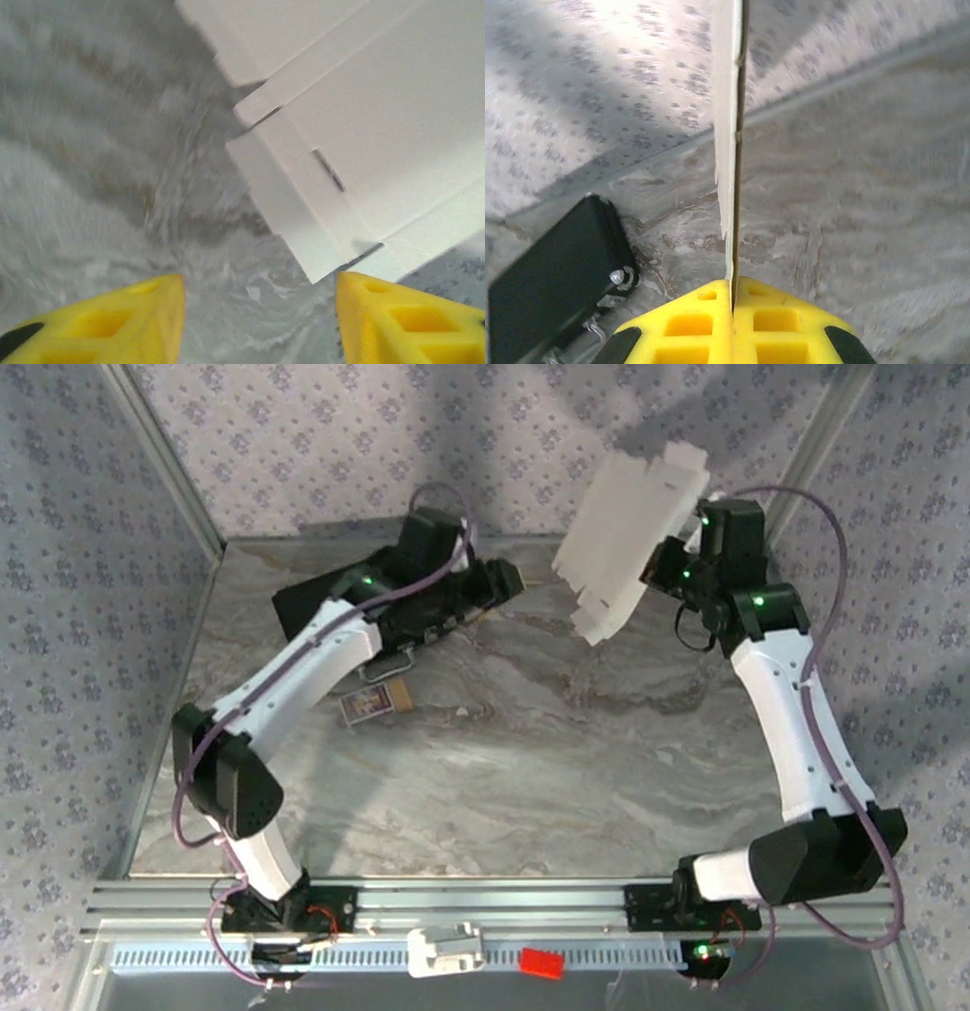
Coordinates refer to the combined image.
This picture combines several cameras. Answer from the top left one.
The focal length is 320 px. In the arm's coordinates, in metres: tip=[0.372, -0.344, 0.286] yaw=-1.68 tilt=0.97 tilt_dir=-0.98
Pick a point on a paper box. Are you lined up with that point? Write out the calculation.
Paper box: pixel (381, 95)
Spot straight below the gripper: (26, 235)
Offset right in the picture ≈ 0.156 m
Offset up in the picture ≈ 0.104 m
Picture right, in the arm's axes = (cos(yaw), sin(yaw)) = (cos(-1.68), sin(-1.68)) = (-0.109, -0.994)
Picture up, in the arm's axes = (-sin(yaw), cos(yaw)) = (0.994, -0.109)
Move = offset right × picture right + offset up × picture up = 0.156 × (-0.109, -0.994) + 0.104 × (0.994, -0.109) = (0.086, -0.166) m
New position = tip + move = (0.372, -0.344) + (0.086, -0.166) = (0.458, -0.510) m
Length of the move = √(0.086² + (-0.166)²) = 0.187 m
Lined up (within 0.02 m)? 0.187 ≥ 0.02, so no
